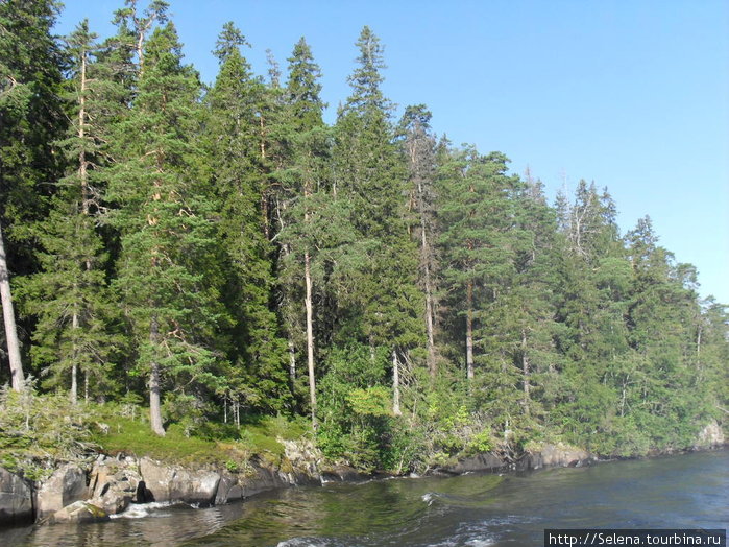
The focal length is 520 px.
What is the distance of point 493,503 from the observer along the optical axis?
2129 cm

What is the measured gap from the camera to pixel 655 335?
5021 centimetres

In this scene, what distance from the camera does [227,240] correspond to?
28885 mm

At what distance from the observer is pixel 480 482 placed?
90.9 feet

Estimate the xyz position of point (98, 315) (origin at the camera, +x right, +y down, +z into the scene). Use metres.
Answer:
(-11.79, 1.87, 23.22)

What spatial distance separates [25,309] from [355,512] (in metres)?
16.3

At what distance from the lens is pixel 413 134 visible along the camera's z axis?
46.5 meters

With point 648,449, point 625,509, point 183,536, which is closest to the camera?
point 183,536

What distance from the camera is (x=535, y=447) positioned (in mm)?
37282

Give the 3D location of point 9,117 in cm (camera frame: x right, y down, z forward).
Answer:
(-1560, -686, 2305)

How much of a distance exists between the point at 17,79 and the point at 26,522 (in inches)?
736

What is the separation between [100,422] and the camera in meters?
20.9

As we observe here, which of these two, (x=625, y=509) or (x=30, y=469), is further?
(x=625, y=509)

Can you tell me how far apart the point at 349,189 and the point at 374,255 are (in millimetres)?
5549

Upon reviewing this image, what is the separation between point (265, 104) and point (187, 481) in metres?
24.7

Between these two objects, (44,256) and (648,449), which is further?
(648,449)

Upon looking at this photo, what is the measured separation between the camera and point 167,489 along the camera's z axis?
1955 cm

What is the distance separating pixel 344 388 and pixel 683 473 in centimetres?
2182

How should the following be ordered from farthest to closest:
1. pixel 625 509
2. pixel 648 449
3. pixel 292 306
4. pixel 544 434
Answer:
1. pixel 648 449
2. pixel 544 434
3. pixel 292 306
4. pixel 625 509

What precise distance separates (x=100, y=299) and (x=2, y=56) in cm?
1073

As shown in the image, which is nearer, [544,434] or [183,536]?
[183,536]

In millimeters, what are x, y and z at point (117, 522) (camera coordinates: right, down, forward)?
(-7935, 7984, 16813)

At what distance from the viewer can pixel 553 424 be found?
135ft
